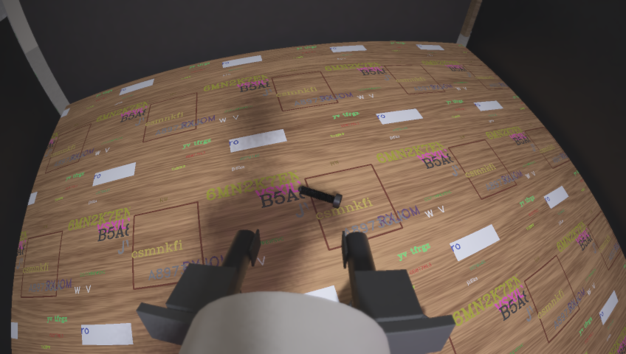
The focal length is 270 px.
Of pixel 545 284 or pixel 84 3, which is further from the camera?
pixel 84 3

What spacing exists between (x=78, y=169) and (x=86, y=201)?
7.3 cm

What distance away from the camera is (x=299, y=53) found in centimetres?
47.2

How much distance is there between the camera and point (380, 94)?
408 mm

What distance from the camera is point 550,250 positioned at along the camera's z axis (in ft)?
0.84

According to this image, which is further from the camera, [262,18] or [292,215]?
[262,18]

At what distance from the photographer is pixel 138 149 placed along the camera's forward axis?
0.33 m

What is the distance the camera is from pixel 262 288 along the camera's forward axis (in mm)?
234

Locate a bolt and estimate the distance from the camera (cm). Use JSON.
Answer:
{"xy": [322, 196], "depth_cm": 28.2}

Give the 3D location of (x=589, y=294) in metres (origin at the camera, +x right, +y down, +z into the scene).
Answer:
(0.389, 0.166, 0.211)

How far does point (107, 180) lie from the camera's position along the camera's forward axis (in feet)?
0.96

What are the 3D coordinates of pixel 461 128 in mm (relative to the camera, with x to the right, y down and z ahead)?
(230, -75, 374)

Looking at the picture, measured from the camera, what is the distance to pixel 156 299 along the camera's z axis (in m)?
0.22

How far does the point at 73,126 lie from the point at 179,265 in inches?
14.62

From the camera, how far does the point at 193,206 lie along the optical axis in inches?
11.00

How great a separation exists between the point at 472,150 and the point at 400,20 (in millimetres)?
358

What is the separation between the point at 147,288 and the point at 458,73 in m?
0.62
